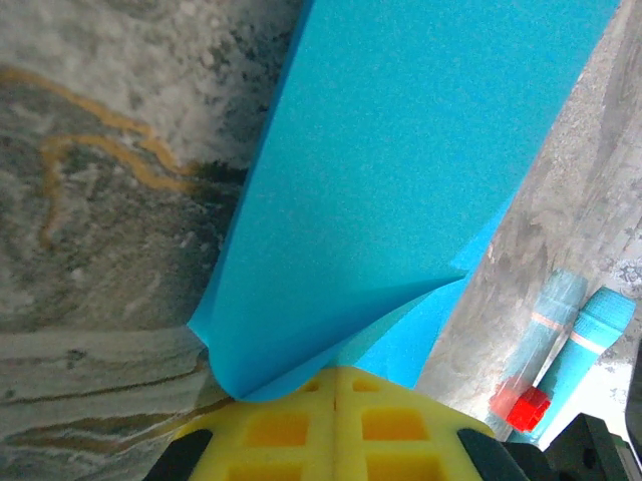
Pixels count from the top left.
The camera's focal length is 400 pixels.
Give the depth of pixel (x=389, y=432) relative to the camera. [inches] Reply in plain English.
I'd estimate 2.8 inches.
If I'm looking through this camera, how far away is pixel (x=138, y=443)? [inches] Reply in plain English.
The depth is 2.4 inches.
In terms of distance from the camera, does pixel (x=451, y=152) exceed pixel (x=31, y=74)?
Yes
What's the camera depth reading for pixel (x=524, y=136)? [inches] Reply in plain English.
About 4.4 inches.
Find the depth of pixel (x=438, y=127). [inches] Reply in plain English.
About 3.1 inches from the camera.
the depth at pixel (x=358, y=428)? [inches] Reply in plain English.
Roughly 2.5 inches.
